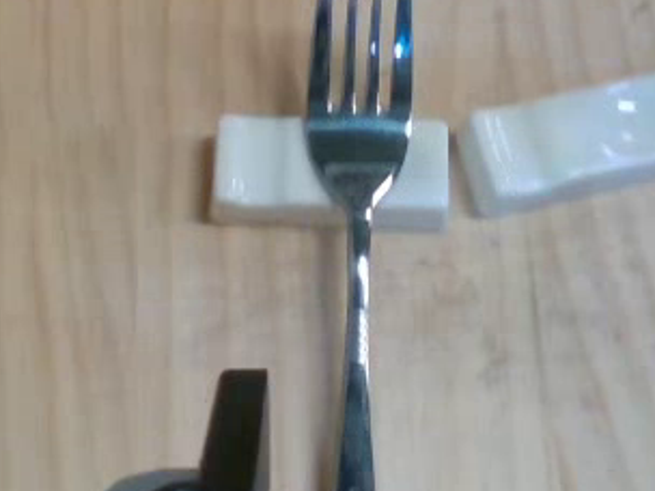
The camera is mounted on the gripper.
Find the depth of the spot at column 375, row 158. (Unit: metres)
Approximately 0.395m
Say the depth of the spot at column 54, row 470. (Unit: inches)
Approximately 15.0in
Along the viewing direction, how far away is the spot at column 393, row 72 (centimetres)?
Approximately 40.2cm
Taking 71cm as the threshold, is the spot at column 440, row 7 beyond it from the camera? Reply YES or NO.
NO
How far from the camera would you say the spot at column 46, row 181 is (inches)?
Approximately 16.1in
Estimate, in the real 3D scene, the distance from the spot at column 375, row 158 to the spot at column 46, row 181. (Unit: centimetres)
Approximately 10.4cm
